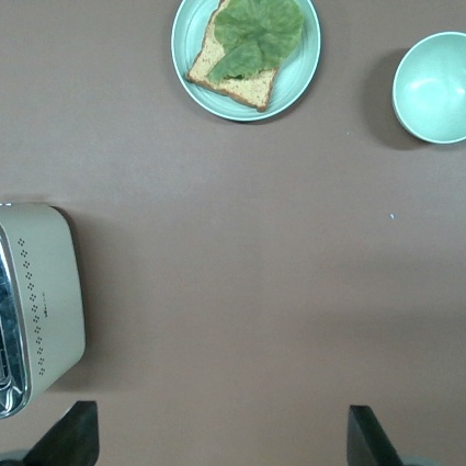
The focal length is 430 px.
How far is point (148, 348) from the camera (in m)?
0.657
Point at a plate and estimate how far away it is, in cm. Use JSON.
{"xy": [294, 77], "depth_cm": 57.5}
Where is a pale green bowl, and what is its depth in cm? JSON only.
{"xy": [447, 82], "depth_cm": 56.7}
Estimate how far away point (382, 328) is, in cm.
63.8
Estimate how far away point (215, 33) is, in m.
0.555
